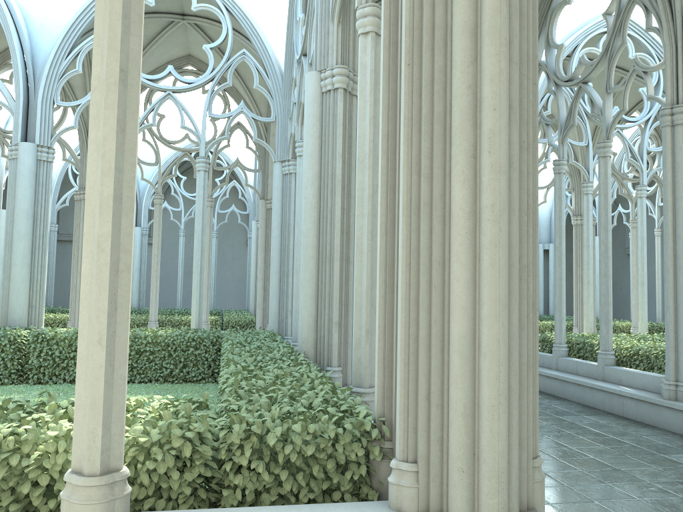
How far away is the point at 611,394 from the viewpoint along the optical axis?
8.33 metres

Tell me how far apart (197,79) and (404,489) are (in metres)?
9.83

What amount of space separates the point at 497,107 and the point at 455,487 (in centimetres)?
167

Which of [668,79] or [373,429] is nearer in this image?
[373,429]

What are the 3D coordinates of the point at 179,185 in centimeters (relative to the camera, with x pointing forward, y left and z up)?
(2772, 758, 330)

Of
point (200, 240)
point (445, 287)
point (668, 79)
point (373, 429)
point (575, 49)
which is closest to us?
point (445, 287)

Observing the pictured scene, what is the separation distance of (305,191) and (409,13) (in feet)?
12.5

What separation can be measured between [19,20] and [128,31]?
986cm

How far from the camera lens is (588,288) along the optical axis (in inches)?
484

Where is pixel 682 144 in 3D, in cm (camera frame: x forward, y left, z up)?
(746, -430, 141)

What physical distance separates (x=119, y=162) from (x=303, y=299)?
4087 millimetres

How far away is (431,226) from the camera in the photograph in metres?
2.74

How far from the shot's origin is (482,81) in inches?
104

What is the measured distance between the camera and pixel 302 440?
3071 mm

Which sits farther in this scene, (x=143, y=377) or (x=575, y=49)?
(x=575, y=49)

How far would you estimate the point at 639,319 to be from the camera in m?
12.5

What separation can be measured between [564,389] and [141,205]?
18529 mm

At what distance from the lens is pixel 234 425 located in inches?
115

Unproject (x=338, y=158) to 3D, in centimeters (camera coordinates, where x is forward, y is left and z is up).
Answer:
(640, 3, 106)

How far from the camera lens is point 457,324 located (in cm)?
262

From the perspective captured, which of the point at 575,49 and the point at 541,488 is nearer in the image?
the point at 541,488

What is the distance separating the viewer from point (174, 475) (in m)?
2.84

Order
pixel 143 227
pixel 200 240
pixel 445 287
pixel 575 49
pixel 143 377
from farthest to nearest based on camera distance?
1. pixel 143 227
2. pixel 575 49
3. pixel 200 240
4. pixel 143 377
5. pixel 445 287
